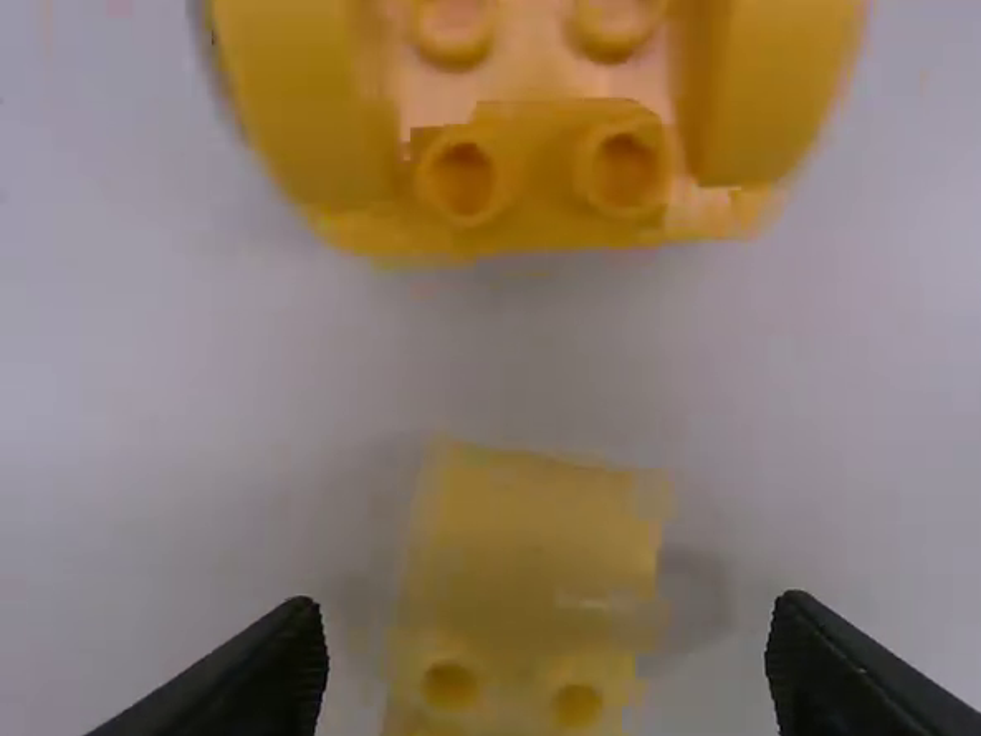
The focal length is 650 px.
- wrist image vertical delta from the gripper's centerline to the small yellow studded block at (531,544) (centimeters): up 1.4
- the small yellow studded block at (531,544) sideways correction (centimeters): left 0.2
